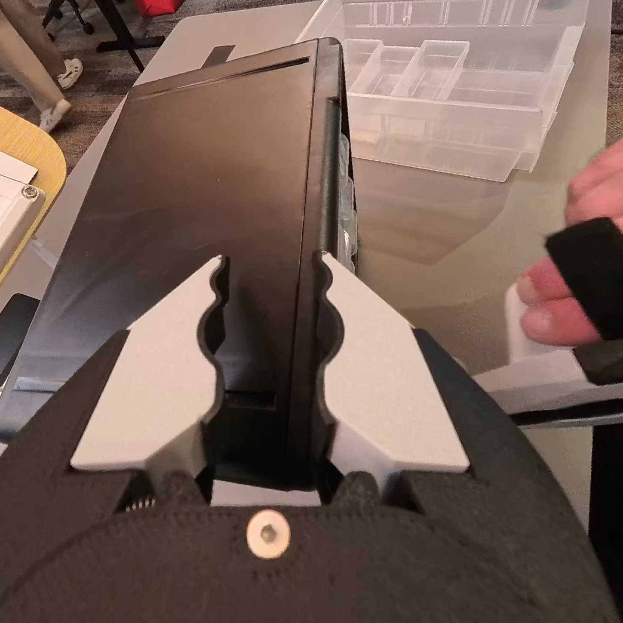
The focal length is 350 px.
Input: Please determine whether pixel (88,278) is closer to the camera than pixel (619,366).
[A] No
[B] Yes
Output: A
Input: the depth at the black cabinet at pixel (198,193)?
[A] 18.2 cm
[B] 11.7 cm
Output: A
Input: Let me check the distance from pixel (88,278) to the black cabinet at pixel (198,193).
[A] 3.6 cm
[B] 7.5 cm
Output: B
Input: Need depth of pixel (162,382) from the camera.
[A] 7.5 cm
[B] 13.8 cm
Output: A
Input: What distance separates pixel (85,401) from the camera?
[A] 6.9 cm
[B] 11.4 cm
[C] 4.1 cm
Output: A
